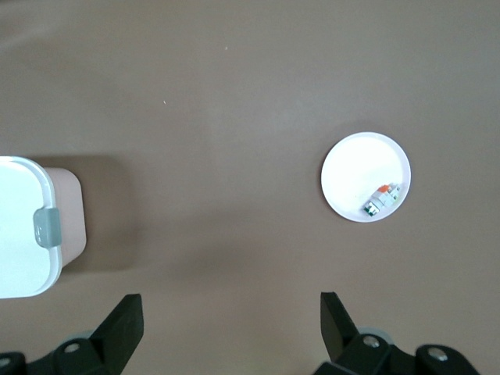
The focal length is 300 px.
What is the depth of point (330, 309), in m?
0.130
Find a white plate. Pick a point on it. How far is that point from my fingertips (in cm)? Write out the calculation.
Where the fingertips would meet: pixel (231, 298), depth ≈ 16.4 cm
White plate: pixel (367, 160), depth ≈ 62.8 cm
Ahead = object depth − fingertip depth = 62.8 − 16.4 = 46.4 cm
Right of the fingertips ≈ 25.2 cm
Down from the fingertips ≈ -11.8 cm
Straight-line distance = √(ahead² + right² + down²) = √(46.4² + 25.2² + (-11.8)²) = 54.1 cm
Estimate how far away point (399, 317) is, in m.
0.667
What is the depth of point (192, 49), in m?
0.614
